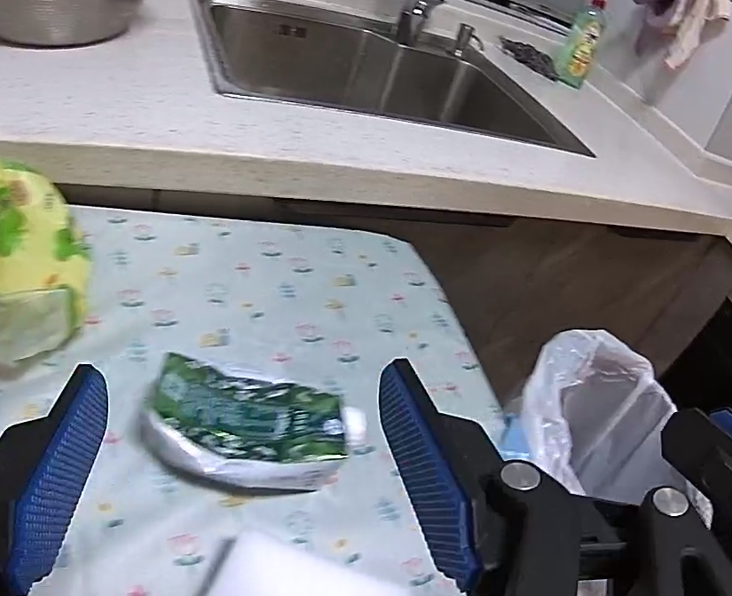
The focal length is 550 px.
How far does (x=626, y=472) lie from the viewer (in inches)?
21.09

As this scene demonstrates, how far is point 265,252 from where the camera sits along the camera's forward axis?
1.523 ft

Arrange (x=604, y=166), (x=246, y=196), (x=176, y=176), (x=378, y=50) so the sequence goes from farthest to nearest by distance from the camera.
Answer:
1. (x=378, y=50)
2. (x=604, y=166)
3. (x=246, y=196)
4. (x=176, y=176)

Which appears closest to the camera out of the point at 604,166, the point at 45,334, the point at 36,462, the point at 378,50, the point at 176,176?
the point at 36,462

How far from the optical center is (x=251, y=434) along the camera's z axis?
304 millimetres

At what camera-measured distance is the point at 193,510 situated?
28.6 cm

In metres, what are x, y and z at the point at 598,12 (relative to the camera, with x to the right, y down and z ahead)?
(0.531, -0.569, 0.981)

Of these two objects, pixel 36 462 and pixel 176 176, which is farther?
pixel 176 176

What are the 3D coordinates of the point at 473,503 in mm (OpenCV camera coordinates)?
(18, 32, 82)

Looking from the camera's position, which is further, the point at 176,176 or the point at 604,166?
the point at 604,166

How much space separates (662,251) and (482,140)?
459mm

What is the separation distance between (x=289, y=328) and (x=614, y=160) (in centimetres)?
64.8

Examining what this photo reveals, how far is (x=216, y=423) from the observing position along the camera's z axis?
302 mm

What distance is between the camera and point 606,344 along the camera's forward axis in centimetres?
48.4

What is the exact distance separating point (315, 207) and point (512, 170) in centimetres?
24.8

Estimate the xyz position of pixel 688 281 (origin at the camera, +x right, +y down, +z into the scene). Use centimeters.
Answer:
(68.3, -1.0, 100.1)

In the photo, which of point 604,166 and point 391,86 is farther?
point 391,86

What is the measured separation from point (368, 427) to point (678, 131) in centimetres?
99.6

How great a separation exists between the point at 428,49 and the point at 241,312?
732 millimetres

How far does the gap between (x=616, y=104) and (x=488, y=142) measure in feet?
2.26

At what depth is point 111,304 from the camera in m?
0.36

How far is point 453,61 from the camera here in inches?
37.35

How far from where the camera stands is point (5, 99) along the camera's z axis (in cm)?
38.3
